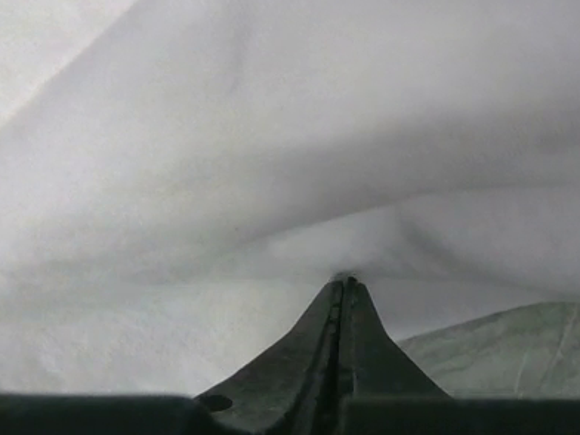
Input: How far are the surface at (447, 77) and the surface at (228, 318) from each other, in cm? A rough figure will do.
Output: Straight line: 8 cm.
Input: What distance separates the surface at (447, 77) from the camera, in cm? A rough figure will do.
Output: It's 12 cm away.
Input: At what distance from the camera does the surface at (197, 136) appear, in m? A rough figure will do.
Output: Somewhere near 0.12 m.
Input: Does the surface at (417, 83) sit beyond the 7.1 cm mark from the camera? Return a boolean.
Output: true
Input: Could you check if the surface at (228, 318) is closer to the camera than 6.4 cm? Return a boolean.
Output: false
